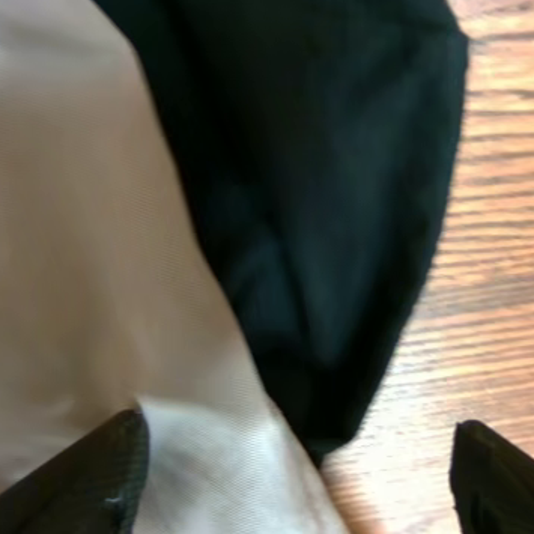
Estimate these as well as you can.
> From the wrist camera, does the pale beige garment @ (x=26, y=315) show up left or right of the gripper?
left
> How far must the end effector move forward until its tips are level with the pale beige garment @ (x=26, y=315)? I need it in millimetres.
about 40 millimetres
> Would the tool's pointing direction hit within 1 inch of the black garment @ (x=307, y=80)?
no
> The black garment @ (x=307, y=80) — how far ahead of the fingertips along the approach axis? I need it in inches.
about 2.3 inches
